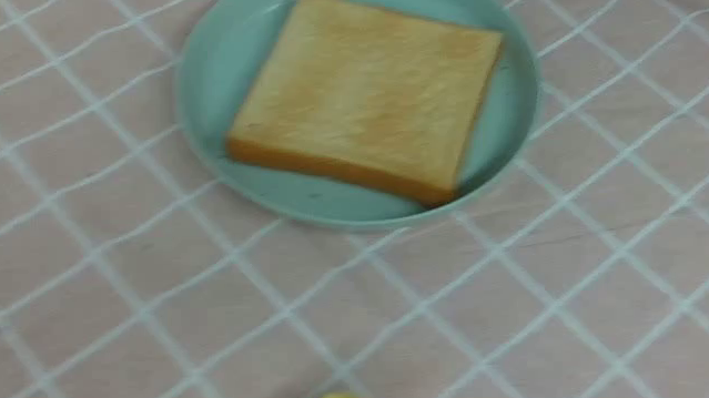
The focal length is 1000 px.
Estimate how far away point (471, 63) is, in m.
0.55
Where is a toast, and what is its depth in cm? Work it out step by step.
Pixel: (357, 113)
Edge pixels: (259, 71), (474, 121)
Apparent span = sqrt((474 - 259)**2 + (121 - 71)**2) = 221 px
Real span ~ 12.1 cm
Distance from the camera = focal length * real span / apparent span = 1000 * 12.1 / 221 = 54.8 cm
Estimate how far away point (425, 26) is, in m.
0.56
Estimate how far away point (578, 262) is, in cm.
50.6
